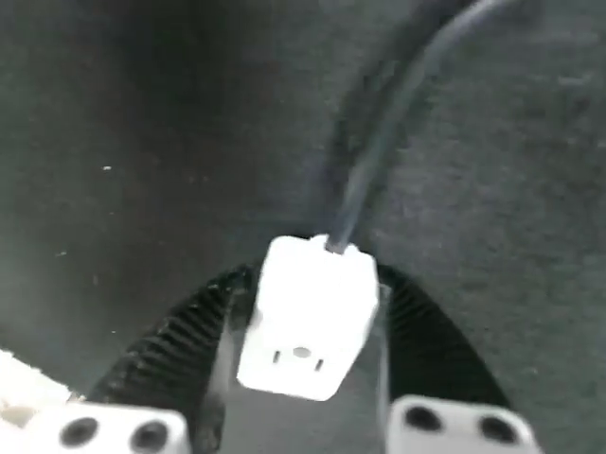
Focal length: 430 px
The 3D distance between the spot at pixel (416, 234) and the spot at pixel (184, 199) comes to 5.7 cm.
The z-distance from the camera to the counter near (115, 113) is 9.8 cm.
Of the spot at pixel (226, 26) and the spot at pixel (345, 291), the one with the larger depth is the spot at pixel (345, 291).
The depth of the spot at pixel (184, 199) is 10.9 cm.
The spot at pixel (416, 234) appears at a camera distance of 9.8 cm.
